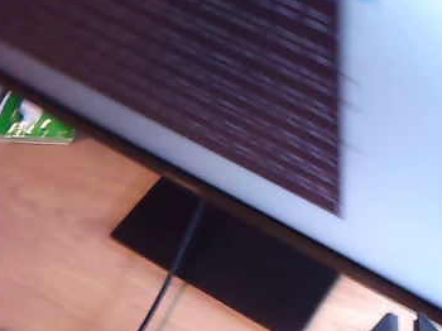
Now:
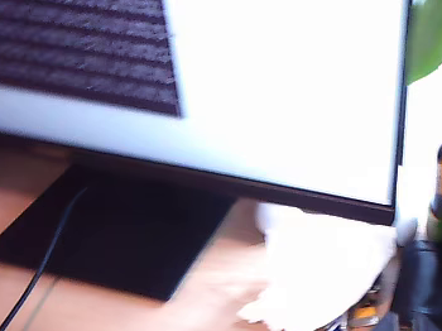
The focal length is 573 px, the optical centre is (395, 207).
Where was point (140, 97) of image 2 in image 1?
[291, 181]
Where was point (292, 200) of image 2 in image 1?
out of view
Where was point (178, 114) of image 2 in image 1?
[336, 213]
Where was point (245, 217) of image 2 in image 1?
hidden
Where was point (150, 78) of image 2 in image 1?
[307, 171]
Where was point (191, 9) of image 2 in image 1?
[376, 132]
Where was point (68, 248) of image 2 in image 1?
[199, 243]
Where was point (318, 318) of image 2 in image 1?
out of view
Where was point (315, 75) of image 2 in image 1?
out of view
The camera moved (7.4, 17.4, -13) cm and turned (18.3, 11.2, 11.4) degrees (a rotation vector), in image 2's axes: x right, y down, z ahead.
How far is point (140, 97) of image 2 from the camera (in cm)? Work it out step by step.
In image 1: (291, 181)
Lens distortion: small
With the camera's turn undone = (291, 181) rotated by (-18.3, -11.2, -11.4) degrees = (178, 407)
Disparity in y = 407 − 97 = 310 px
Pixels from centre = 407 − 207 = 200 px
Depth = (focal length × move down − pixels from centre × move ahead) / disparity = (573 × 17.4 − 200 × (-13)) / 310 = (9970.2 − (-2600)) / 310 = 12570.2 / 310 = 40.5 cm
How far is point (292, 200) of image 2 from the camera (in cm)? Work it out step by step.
In image 1: out of view, so can't triangulate
Estimated depth ≈ 42.7 cm
